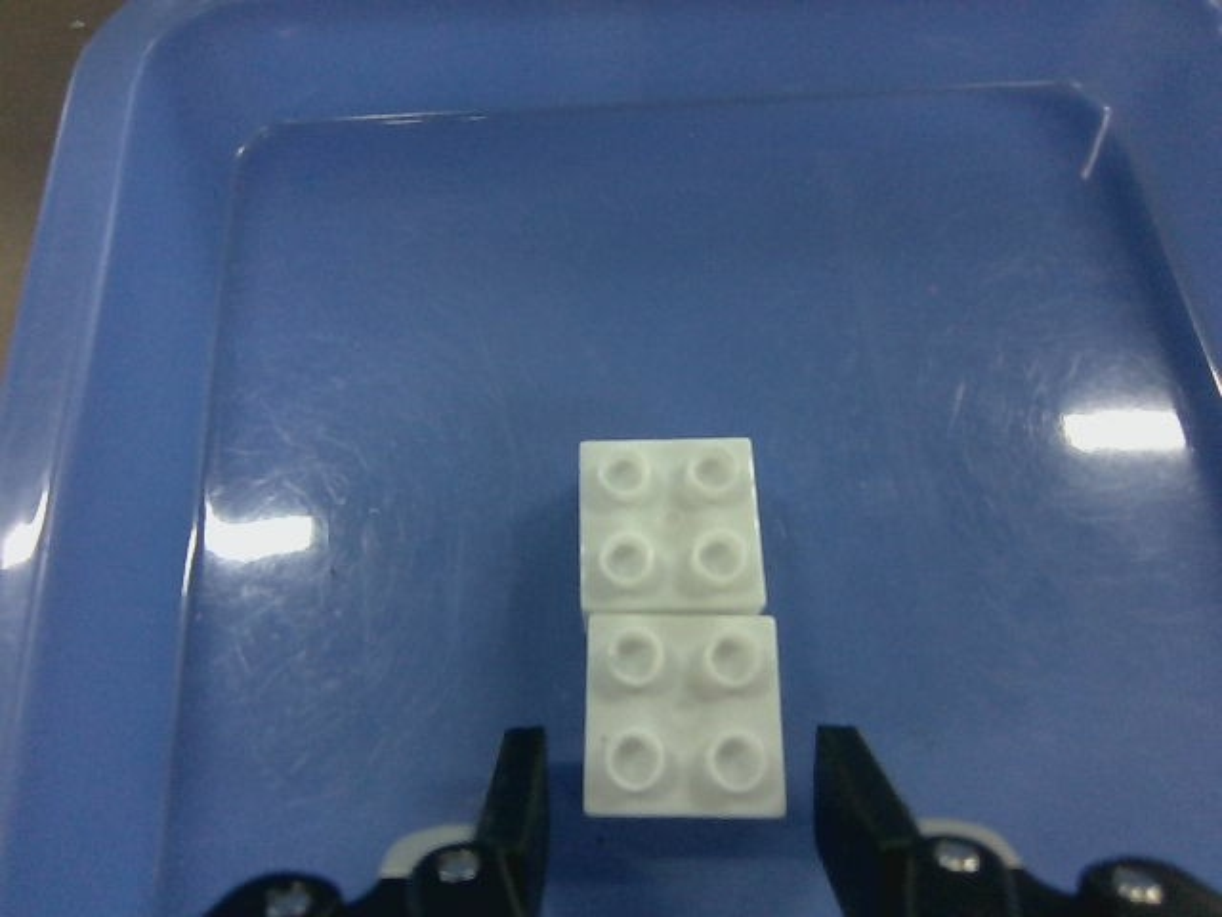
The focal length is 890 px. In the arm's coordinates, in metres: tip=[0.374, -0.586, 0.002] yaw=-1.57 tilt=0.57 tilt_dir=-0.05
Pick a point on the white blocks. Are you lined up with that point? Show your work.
White blocks: pixel (673, 627)
Going straight down, the gripper lands at: (680, 778)
Error right in the picture ≈ -0.002 m
Error up in the picture ≈ 0.022 m
Picture right, in the arm's axes = (cos(yaw), sin(yaw)) = (cos(-1.57), sin(-1.57)) = (0.001, -1.000)
Picture up, in the arm's axes = (-sin(yaw), cos(yaw)) = (1.000, 0.001)
Move = error right × picture right + error up × picture up = -0.002 × (0.001, -1.000) + 0.022 × (1.000, 0.001) = (0.022, 0.002) m
Target = tip + move = (0.374, -0.586) + (0.022, 0.002) = (0.396, -0.584) m
Distance to move = √(0.022² + 0.002²) = 0.022 m
Lined up (within 0.02 m)? 0.022 ≥ 0.02, so no
